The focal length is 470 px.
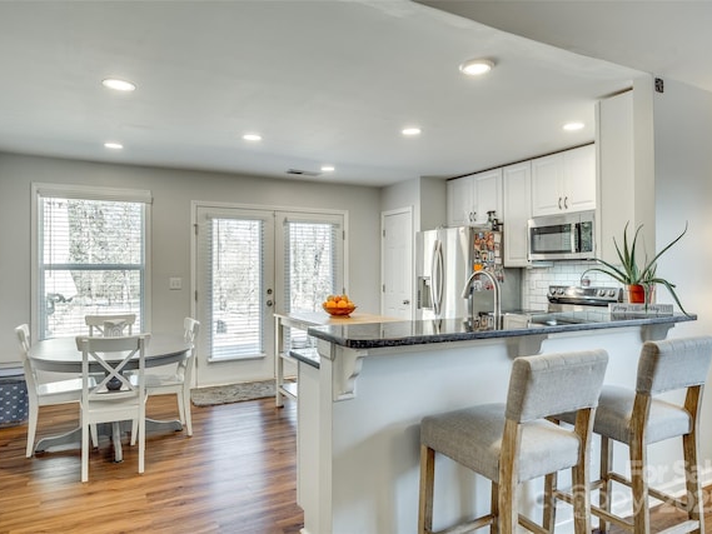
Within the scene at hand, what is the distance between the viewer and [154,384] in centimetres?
339

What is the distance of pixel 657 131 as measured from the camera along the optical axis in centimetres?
252

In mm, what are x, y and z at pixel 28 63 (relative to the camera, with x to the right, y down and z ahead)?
(-1621, -1008, 2316)

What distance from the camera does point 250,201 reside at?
17.3 feet

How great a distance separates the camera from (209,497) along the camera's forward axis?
261 cm

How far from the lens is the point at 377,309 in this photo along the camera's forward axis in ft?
19.7

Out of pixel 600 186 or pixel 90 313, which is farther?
pixel 90 313

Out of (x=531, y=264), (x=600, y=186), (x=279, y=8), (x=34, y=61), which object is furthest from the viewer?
(x=531, y=264)

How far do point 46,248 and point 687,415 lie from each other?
4998 mm

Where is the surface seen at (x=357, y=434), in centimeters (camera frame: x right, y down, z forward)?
(0, 63, 177)

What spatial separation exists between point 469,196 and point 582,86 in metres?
2.43

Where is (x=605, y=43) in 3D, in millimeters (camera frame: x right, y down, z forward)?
(1185, -1065, 2239)

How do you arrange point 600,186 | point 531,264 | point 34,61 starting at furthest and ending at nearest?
point 531,264, point 600,186, point 34,61

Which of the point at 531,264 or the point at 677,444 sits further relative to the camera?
the point at 531,264

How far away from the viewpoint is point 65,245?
4.49 metres

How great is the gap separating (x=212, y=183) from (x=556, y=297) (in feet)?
12.0

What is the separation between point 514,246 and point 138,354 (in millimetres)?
3393

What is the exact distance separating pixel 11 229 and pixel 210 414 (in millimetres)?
2471

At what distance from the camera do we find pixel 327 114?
3.12 m

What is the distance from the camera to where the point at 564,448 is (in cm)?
159

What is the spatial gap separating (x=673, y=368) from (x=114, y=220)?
470 cm

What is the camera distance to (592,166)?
12.4 ft
